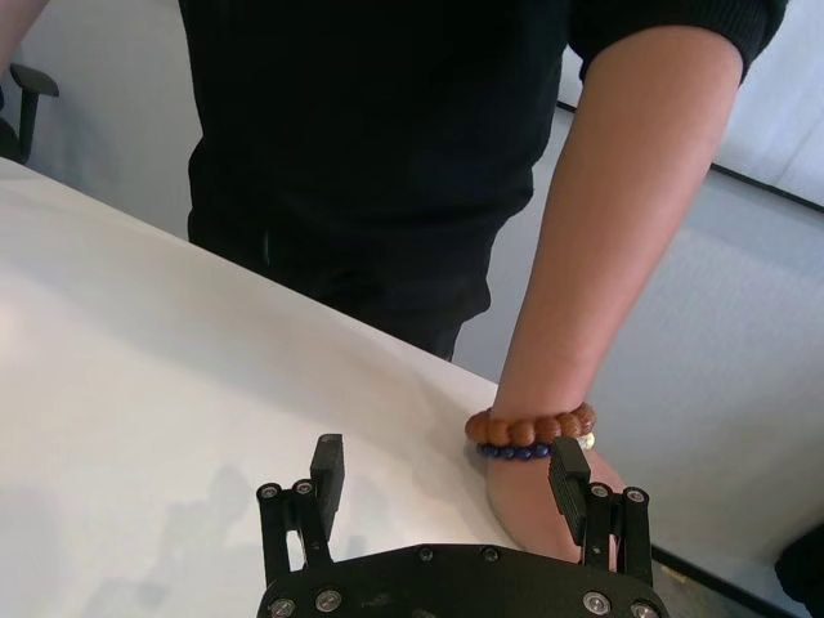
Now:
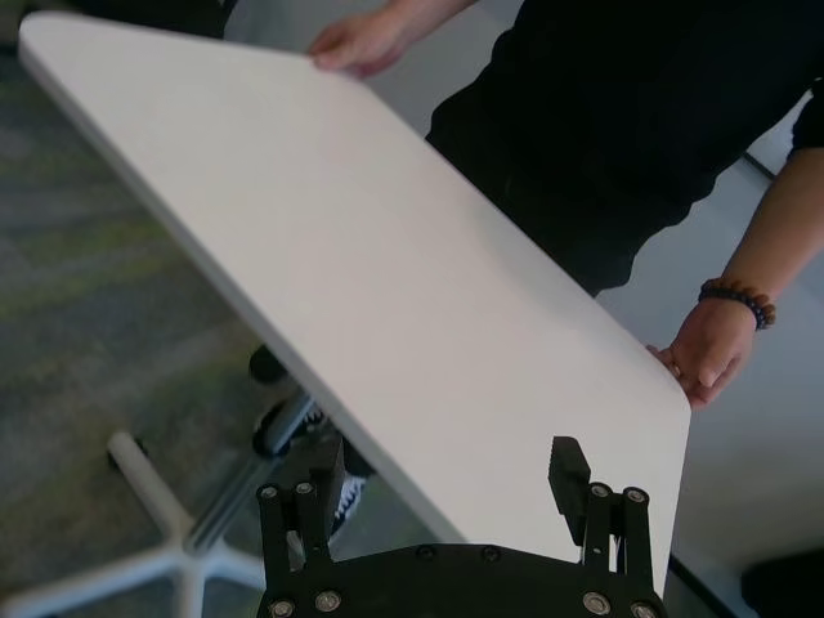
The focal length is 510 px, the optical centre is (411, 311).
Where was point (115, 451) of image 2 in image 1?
out of view
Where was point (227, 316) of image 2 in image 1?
hidden
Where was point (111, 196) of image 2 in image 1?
out of view
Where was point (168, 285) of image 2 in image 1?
hidden
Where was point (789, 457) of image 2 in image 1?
[771, 421]
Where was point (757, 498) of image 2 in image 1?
[757, 476]
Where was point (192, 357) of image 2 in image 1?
hidden
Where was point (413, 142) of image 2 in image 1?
[121, 220]
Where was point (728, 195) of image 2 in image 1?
hidden
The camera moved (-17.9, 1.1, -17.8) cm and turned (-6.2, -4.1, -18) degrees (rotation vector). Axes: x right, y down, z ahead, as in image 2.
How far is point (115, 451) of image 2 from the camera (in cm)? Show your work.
In image 1: out of view, so can't triangulate
Estimated depth ≈ 89.5 cm
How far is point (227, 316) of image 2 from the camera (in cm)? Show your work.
In image 1: hidden, so can't triangulate
Estimated depth ≈ 133.5 cm
